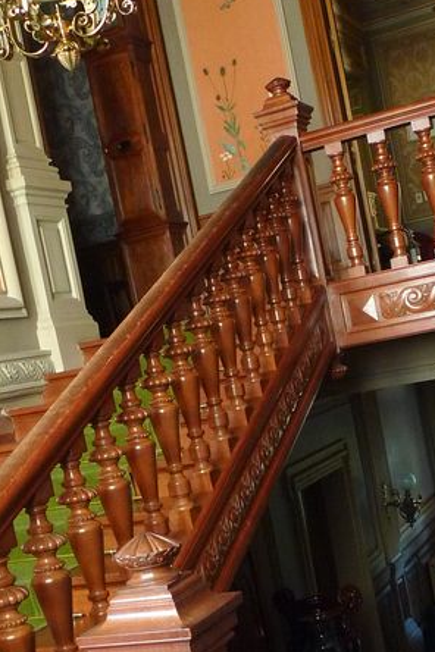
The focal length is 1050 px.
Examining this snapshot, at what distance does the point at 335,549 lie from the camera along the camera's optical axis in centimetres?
792

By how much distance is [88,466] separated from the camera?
422 cm

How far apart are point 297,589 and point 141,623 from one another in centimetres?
547

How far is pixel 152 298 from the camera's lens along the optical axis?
9.53ft

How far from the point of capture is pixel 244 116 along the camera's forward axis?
683 centimetres

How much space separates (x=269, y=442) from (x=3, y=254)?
2.32 meters

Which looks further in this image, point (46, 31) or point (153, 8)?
point (153, 8)

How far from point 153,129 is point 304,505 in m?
2.86

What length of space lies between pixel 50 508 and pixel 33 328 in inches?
64.5

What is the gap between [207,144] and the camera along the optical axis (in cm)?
695

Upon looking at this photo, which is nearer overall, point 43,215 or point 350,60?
point 43,215

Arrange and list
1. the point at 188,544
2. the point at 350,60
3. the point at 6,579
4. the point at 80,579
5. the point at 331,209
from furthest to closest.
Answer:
the point at 350,60
the point at 331,209
the point at 80,579
the point at 188,544
the point at 6,579

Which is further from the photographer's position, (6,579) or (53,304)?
(53,304)

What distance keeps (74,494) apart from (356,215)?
2.10m

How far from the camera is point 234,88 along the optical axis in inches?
270

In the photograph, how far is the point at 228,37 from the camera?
22.6 feet

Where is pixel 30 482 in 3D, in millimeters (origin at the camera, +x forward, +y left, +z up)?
(2267, 407, -341)

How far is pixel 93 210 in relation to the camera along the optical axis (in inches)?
275

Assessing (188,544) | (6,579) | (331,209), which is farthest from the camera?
(331,209)

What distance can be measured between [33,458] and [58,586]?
11.3 inches

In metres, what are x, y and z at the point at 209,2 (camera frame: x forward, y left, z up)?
(6.93, 0.05, 2.05)

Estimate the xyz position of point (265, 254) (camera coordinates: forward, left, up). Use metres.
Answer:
(3.75, -0.17, 0.25)

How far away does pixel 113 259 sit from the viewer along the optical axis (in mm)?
7005
